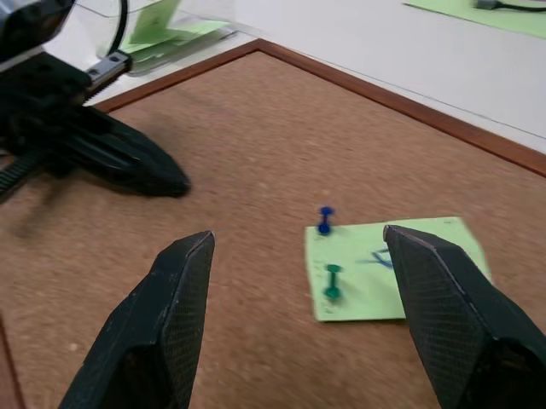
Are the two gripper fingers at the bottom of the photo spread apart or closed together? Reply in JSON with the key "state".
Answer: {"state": "spread apart"}
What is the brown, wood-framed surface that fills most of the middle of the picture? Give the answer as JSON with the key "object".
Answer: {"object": "cork board"}
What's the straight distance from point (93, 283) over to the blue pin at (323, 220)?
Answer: Estimated: 115 millimeters.
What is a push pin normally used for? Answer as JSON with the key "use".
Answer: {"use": "fastening paper or notes to a board"}
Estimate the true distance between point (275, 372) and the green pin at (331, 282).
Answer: Close to 44 millimeters.
